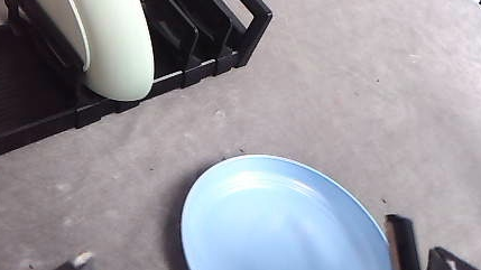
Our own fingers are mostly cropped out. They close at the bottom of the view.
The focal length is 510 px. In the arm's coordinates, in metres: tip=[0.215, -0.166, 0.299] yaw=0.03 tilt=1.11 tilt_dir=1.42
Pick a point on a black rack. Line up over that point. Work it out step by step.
Black rack: pixel (52, 87)
Going straight down, the gripper lands: below the image
Gap right in the image ≈ -0.108 m
Gap up in the image ≈ 0.275 m
Image right, in the arm's axes = (cos(yaw), sin(yaw)) = (cos(0.03), sin(0.03)) = (1.000, 0.030)
Image up, in the arm's axes = (-sin(yaw), cos(yaw)) = (-0.030, 1.000)
Move = gap right · image right + gap up · image up = -0.108 · (1.000, 0.030) + 0.275 · (-0.030, 1.000) = (-0.116, 0.272) m
Target = tip + move = (0.215, -0.166) + (-0.116, 0.272) = (0.099, 0.106) m
Length of the move = √((-0.116)² + 0.272²) = 0.296 m
Lined up already (within 0.02 m)? 0.296 ≥ 0.02, so no
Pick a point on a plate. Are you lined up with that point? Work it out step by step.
Plate: pixel (281, 267)
Going straight down, the gripper lands: below the image
Gap right in the image ≈ 0.116 m
Gap up in the image ≈ 0.154 m
Image right, in the arm's axes = (cos(yaw), sin(yaw)) = (cos(0.03), sin(0.03)) = (1.000, 0.030)
Image up, in the arm's axes = (-sin(yaw), cos(yaw)) = (-0.030, 1.000)
Move = gap right · image right + gap up · image up = 0.116 · (1.000, 0.030) + 0.154 · (-0.030, 1.000) = (0.111, 0.157) m
Target = tip + move = (0.215, -0.166) + (0.111, 0.157) = (0.326, -0.009) m
Length of the move = √(0.111² + 0.157²) = 0.192 m
Lined up (within 0.02 m)? 0.192 ≥ 0.02, so no
